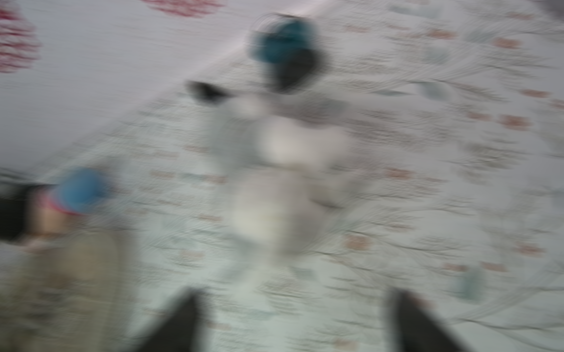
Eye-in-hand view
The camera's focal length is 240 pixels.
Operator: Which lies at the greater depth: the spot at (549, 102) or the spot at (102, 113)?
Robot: the spot at (102, 113)
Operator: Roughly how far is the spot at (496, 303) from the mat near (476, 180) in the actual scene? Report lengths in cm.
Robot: roughly 10.8 cm
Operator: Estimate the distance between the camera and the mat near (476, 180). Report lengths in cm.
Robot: roughly 23.6 cm
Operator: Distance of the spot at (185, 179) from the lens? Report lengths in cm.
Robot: roughly 42.9 cm
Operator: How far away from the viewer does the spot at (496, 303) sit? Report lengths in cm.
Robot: roughly 20.0 cm
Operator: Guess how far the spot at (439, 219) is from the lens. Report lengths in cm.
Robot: roughly 23.9 cm
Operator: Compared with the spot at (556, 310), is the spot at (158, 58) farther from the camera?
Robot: yes
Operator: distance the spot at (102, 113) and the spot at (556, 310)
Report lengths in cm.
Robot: roughly 82.6 cm
